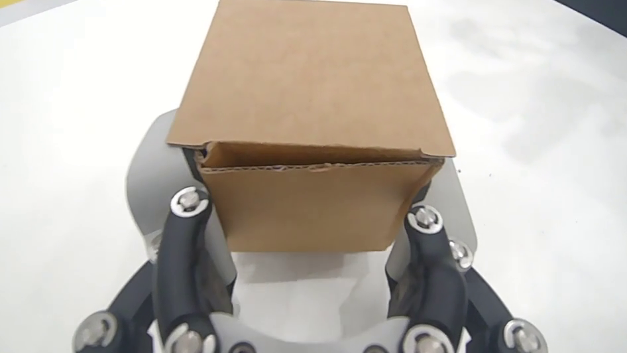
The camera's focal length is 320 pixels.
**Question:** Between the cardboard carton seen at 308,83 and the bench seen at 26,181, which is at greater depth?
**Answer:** bench

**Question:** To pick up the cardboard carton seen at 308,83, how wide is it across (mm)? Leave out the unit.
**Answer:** 88

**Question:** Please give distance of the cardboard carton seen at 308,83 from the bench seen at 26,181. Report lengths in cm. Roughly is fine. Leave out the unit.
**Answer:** 18

